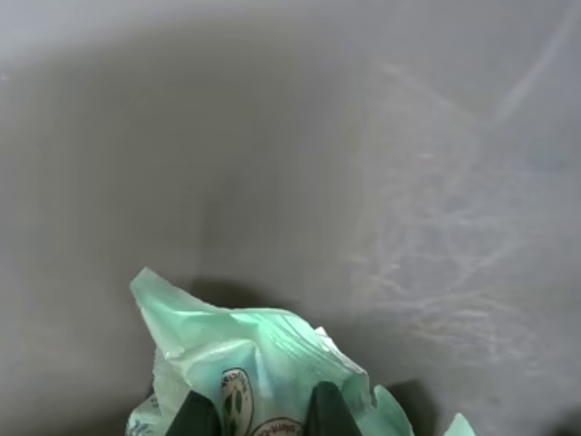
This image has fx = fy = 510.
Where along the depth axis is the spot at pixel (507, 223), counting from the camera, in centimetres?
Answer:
11.3 cm.
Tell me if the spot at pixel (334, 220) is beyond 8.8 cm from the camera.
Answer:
Yes.
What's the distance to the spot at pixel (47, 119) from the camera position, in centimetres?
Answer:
11.8 cm.
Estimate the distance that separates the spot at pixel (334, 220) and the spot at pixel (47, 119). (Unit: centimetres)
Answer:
7.2 cm.
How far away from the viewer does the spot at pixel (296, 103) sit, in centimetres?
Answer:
11.6 cm.
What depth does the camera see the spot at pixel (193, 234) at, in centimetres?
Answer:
11.6 cm.
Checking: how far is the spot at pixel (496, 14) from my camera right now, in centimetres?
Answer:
11.5 cm.
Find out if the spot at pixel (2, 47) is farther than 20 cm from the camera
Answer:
No.
